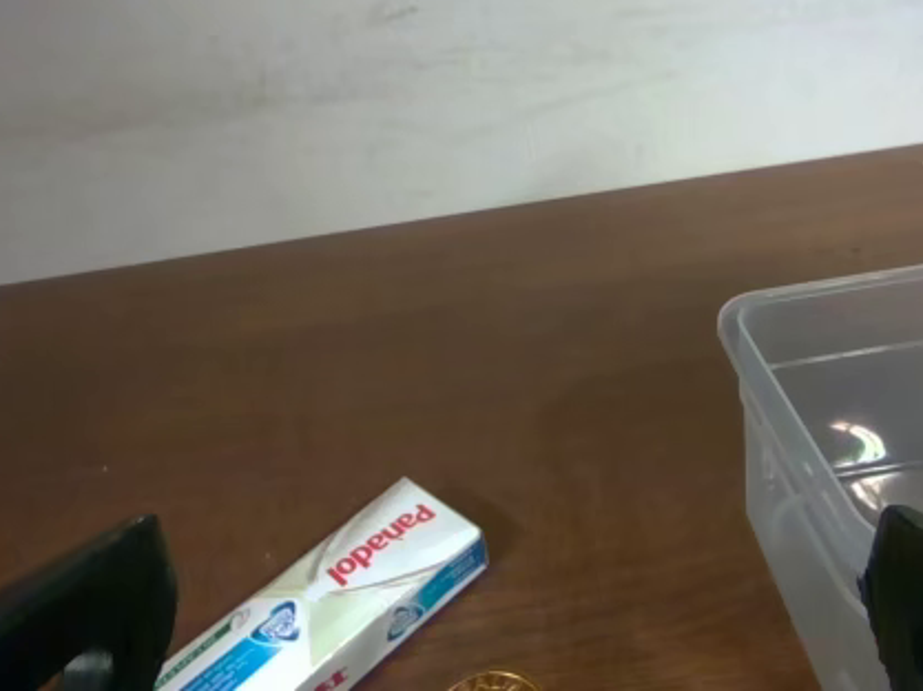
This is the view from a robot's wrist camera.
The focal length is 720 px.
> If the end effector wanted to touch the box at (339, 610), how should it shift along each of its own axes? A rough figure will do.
7 cm left, then 14 cm down, then 11 cm forward
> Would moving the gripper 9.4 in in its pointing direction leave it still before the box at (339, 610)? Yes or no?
no
